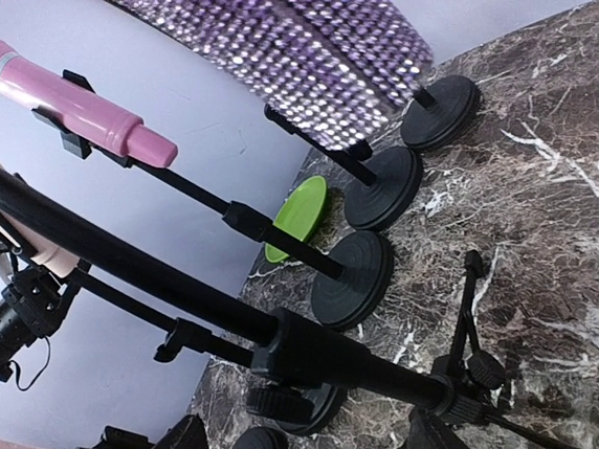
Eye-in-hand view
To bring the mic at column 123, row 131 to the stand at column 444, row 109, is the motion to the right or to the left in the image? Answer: Right.
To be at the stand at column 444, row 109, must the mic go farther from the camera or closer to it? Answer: Farther.
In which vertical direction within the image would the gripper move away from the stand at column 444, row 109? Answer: Down.
